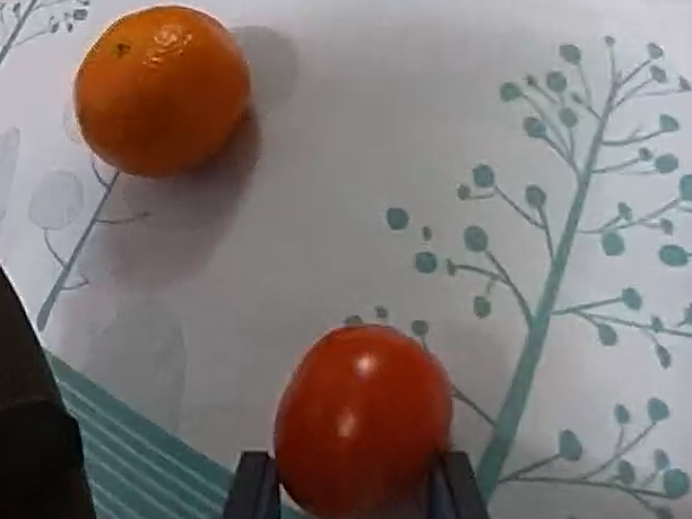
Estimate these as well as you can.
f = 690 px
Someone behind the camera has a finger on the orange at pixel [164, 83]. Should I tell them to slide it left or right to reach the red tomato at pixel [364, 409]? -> right
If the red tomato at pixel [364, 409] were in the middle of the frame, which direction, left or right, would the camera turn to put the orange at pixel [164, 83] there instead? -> left
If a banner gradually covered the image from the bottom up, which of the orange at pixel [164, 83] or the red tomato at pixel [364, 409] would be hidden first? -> the red tomato
